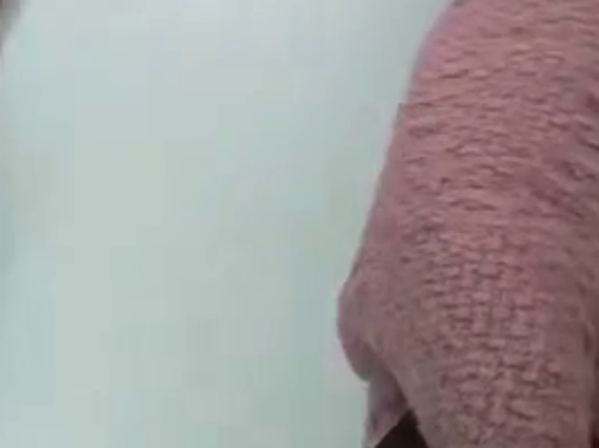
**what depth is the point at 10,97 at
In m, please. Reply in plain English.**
Measured from the camera, the point at 10,97 is 0.302 m away.

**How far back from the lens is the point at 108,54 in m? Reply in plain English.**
The estimated depth of the point at 108,54 from the camera is 0.296 m.

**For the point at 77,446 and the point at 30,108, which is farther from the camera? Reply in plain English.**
Between the point at 30,108 and the point at 77,446, the one that lies farther from the camera is the point at 30,108.

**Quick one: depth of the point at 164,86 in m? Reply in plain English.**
The z-distance from the camera to the point at 164,86 is 0.271 m.

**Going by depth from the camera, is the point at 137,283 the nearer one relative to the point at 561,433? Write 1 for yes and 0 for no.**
0

